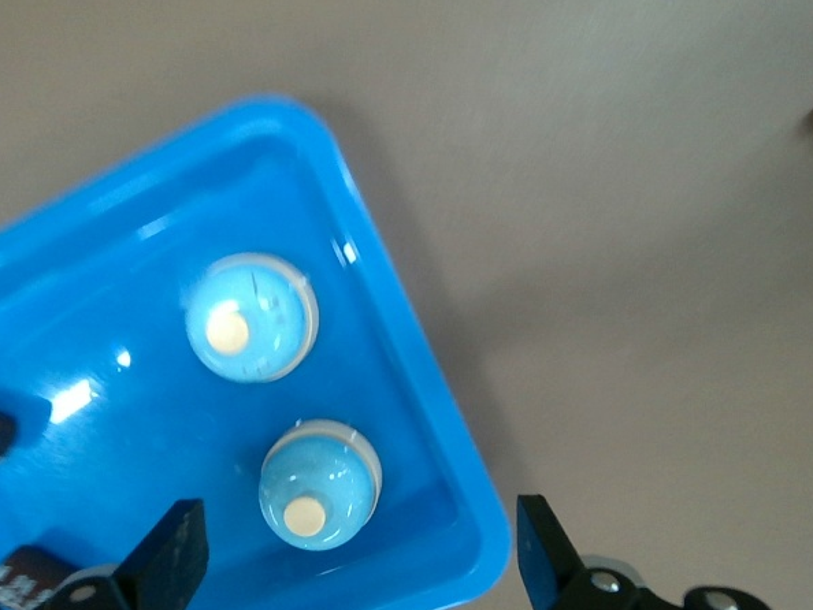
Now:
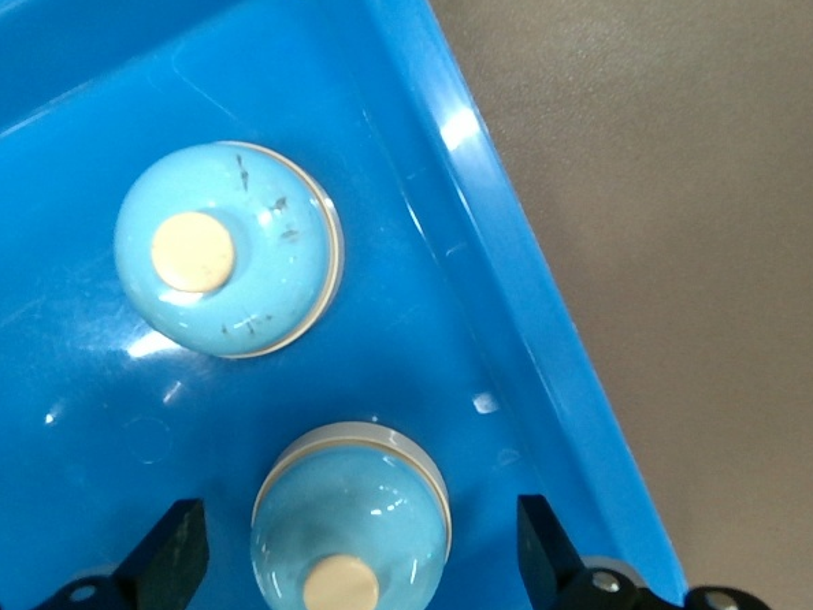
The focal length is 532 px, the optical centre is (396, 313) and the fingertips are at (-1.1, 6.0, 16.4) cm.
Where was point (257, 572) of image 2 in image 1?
[262, 505]
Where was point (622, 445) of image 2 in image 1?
[473, 447]
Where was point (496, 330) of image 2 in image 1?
[401, 370]
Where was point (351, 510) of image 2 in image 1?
[314, 473]
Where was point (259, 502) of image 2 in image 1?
[265, 464]
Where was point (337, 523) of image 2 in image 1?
[305, 480]
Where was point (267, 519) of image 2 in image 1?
[268, 475]
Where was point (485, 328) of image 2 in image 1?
[399, 367]
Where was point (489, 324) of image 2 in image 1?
[399, 366]
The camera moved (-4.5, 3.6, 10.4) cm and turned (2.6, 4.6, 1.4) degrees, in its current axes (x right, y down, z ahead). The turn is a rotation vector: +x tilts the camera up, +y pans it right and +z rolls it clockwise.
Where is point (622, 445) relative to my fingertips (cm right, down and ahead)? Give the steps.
Same point in image 1: (473, 447)
Lens distortion: small
Corrected for the turn = (473, 447) rotated by (-2.6, -4.6, -1.4) degrees = (434, 470)
Parallax in x = 434 - 622 = -188 px
Pixels from centre = 434 - 396 = 38 px
Depth = (focal length * move right - pixels from centre * move ahead) / parallax = (532 * (-4.5) - 38 * 10.4) / (-188) = (-2394 - 395.2) / (-188) = -2789.2 / (-188) = 14.8 cm
Right of the camera = (x - centre x) * depth / focal length = (622 - 396) * 14.8 / 532 = 6.3 cm
Down from the camera = (y - centre y) * depth / focal length = (445 - 313) * 14.8 / 532 = 3.7 cm
From the fingertips = (right, down, depth) - fingertips = (6.3, 3.7, 14.8) - (-1.1, 6.0, 16.4) = (7.4, -2.3, -1.6) cm
Between the fingers? no
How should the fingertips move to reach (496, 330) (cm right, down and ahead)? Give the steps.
Same point in image 1: (401, 370)
Lens distortion: small
Corrected for the turn = (401, 370) rotated by (-2.6, -4.6, -1.4) degrees = (360, 395)
Parallax in x = 360 - 496 = -136 px
Pixels from centre = 360 - 396 = -36 px
Depth = (focal length * move right - pixels from centre * move ahead) / parallax = (532 * (-4.5) - (-36) * 10.4) / (-136) = (-2394 - (-374.4)) / (-136) = -2019.6 / (-136) = 14.8 cm
Right of the camera = (x - centre x) * depth / focal length = (496 - 396) * 14.8 / 532 = 2.8 cm
Down from the camera = (y - centre y) * depth / focal length = (330 - 313) * 14.8 / 532 = 0.5 cm
From the fingertips = (right, down, depth) - fingertips = (2.8, 0.5, 14.8) - (-1.1, 6.0, 16.4) = (3.9, -5.5, -1.6) cm
Between the fingers? no
